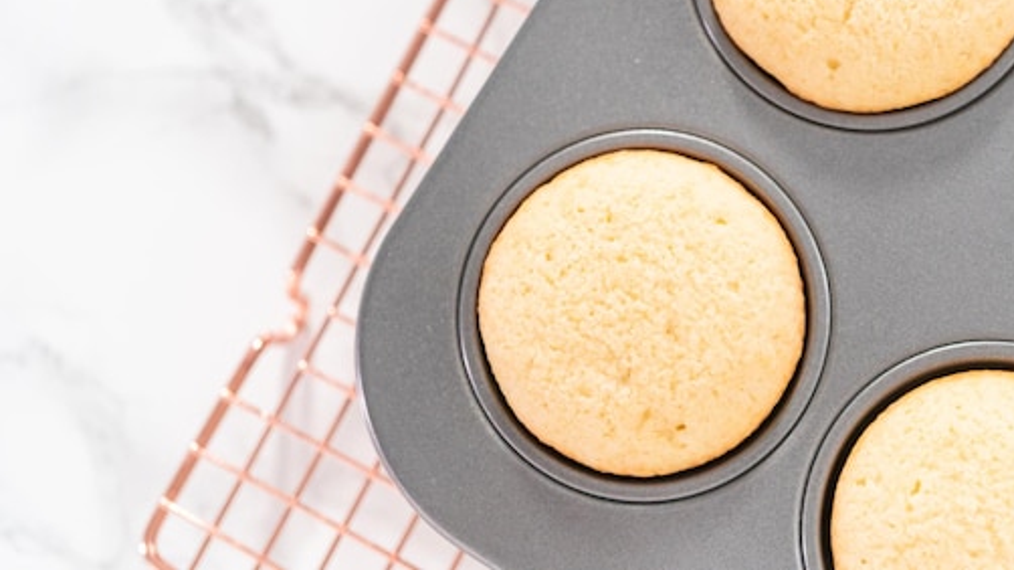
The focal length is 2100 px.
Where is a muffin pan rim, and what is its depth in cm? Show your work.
Position in the image: (776, 415)
Edge pixels: (510, 443), (792, 201)
Size in the image = √((792 − 510)² + (443 − 201)²) = 372 px
Physical size ≈ 7.4 cm
Depth = focal length × physical size / size in the image = 2100 × 7.4 / 372 = 41.8 cm
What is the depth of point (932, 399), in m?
0.409
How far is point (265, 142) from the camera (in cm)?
50.5
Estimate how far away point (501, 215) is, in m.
0.419
